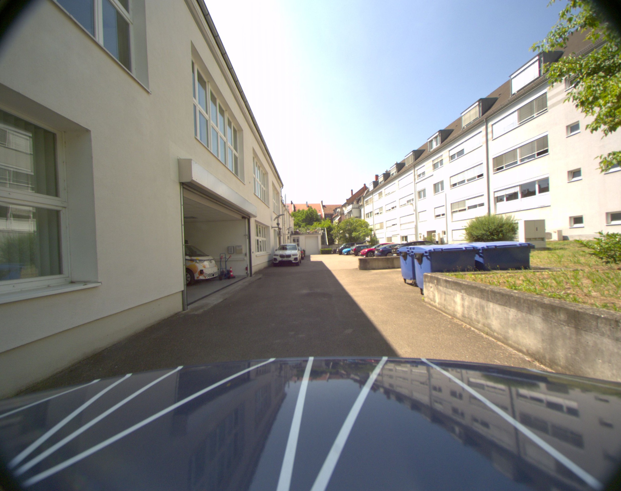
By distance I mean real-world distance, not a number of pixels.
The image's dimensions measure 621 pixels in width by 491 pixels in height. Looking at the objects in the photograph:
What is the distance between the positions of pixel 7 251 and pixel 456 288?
22.6 feet

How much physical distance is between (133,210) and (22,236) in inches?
52.7

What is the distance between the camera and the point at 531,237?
38.3 feet

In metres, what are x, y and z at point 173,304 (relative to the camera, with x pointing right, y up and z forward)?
(-3.24, -1.32, 5.10)

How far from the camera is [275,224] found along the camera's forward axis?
1992 centimetres

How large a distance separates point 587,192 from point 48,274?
2410cm

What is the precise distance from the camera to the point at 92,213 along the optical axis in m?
3.27

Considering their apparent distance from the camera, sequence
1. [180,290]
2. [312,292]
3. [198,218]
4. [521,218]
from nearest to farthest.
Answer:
1. [180,290]
2. [312,292]
3. [198,218]
4. [521,218]

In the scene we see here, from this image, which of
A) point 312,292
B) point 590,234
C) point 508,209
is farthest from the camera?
point 508,209

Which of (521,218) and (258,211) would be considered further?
(521,218)

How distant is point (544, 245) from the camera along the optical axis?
13677 mm

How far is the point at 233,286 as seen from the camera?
9671mm

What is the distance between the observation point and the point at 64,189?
10.5 feet

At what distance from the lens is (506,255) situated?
5027mm

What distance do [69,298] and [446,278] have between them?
692 centimetres

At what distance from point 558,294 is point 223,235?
11817 millimetres

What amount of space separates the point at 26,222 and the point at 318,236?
128ft

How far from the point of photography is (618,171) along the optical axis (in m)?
3.59

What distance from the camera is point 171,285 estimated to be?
16.4 feet

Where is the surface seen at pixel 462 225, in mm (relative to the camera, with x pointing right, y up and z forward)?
(16389, 2371, 23630)

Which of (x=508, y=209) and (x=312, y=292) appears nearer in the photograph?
(x=312, y=292)

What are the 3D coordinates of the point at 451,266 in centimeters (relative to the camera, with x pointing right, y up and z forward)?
(329, -44, 513)
